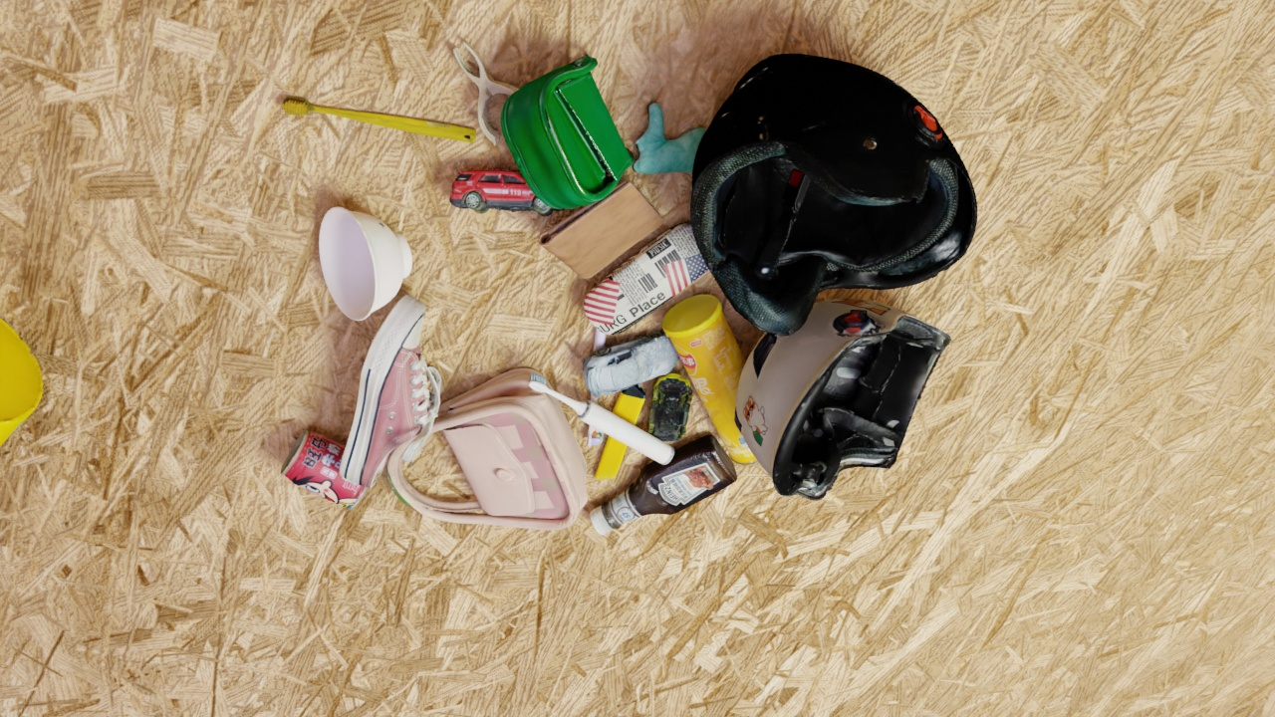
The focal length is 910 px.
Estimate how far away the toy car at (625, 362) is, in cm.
107.1
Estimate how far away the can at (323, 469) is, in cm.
110.1
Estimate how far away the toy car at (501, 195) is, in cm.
95.1
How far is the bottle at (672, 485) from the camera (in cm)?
117.7
